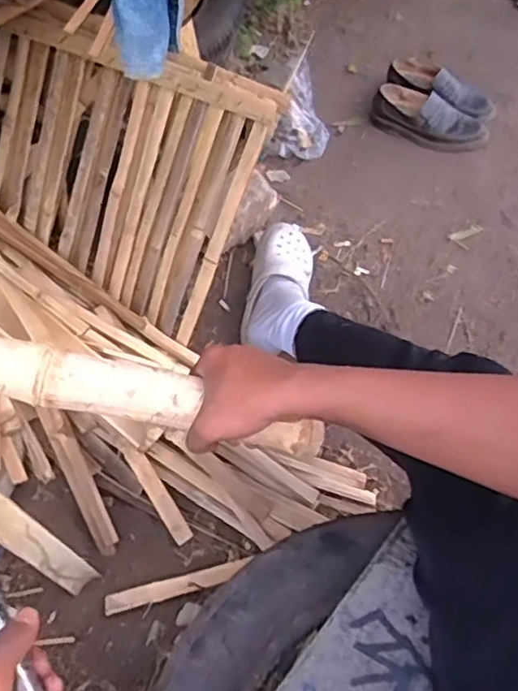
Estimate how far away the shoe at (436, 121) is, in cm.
143.1
